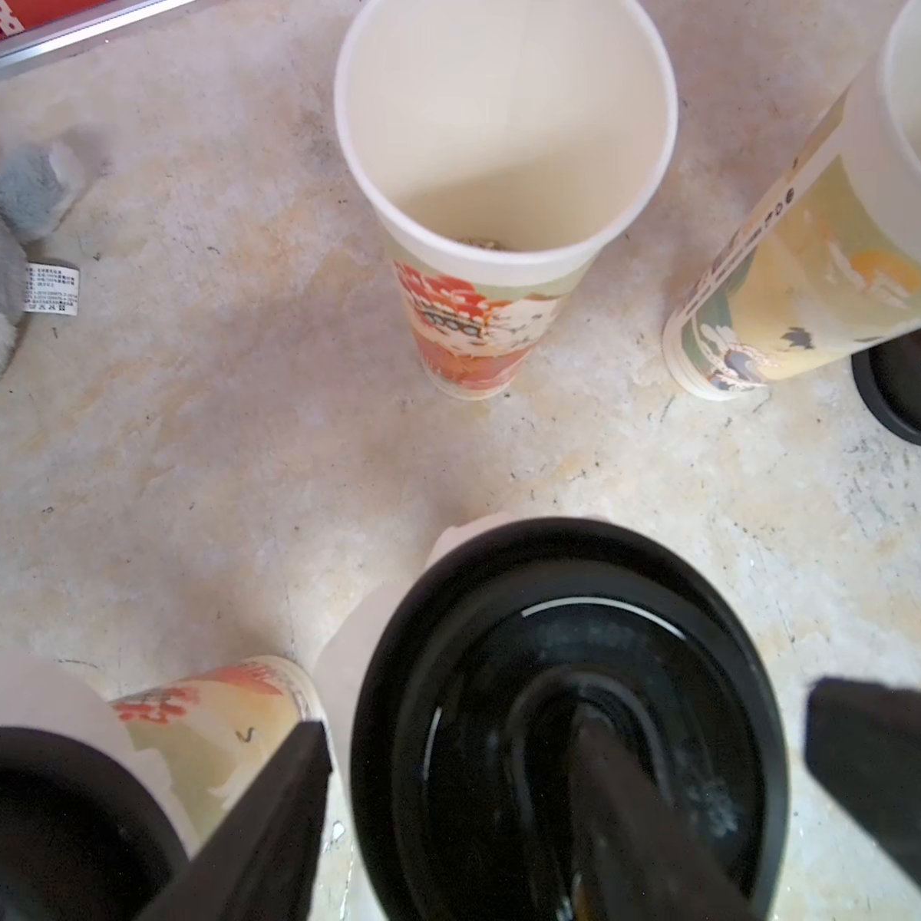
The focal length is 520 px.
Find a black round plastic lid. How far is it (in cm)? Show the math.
Pixel: (556, 615)
Opposite edges: (356, 721), (777, 716)
Size in pixels = √((777 − 356)² + (721 − 716)²) = 421 px
True size ≈ 7.8 cm
Distance from the camera = focal length × true size / size in pixels = 520 × 7.8 / 421 = 9.6 cm
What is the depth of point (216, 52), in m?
0.330
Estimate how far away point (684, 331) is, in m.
0.273
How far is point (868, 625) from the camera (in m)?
0.279
